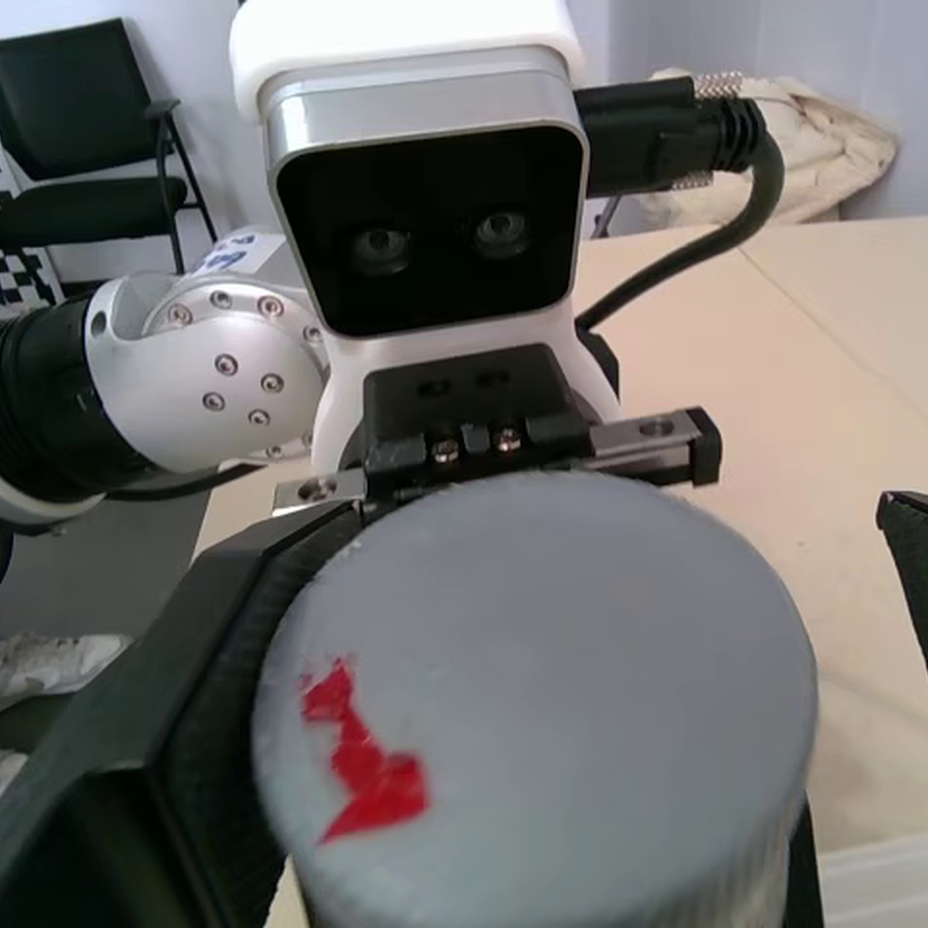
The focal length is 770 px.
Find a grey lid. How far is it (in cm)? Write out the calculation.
Position in the image: (584, 652)
Edge pixels: (258, 700), (816, 700)
Size in pixels = 816 - 258 = 558 px
Physical size ≈ 4.9 cm
Depth = focal length · physical size / size in pixels = 770 · 4.9 / 558 = 6.8 cm
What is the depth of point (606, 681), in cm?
6.6
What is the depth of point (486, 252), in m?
0.116
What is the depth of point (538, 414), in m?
0.126
